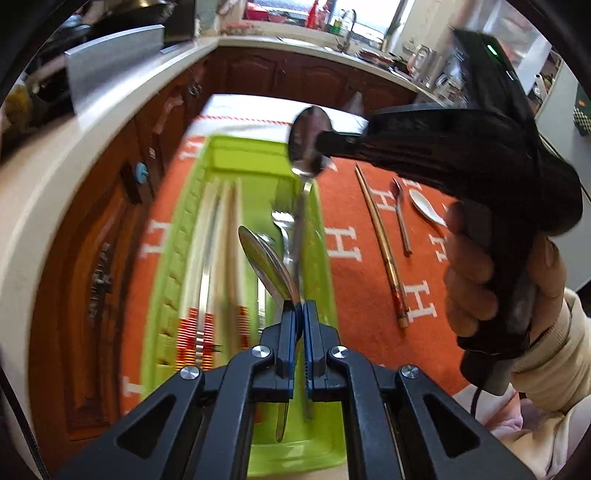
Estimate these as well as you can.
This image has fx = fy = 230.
(1) How far back from the lens is the spot at pixel <234, 281>, in cm? Leave out the unit.
Solution: 17.9
(2) Camera-to-spot at pixel <314, 310> range, in cm? Leave out the unit.
Solution: 10.7
(3) What distance is the spot at pixel <251, 305> from the camera at, in cm? Leave out the unit.
Solution: 17.6
(4) How far are the spot at pixel <325, 331> and the spot at pixel <142, 244> from each other, in cm? Leave out the unit.
Solution: 18.3
(5) How far away does the spot at pixel <325, 331> sit from the point where this was shot, in cm? Leave out the unit.
Solution: 9.3
(6) How far is the spot at pixel <142, 244> from me, looking through this camera, in cm? Leave out the unit.
Solution: 17.9
(7) Roughly how far is the spot at pixel <251, 305> from the spot at pixel <234, 281> in the actual scene, in cm? Leave out the unit.
Solution: 2.4
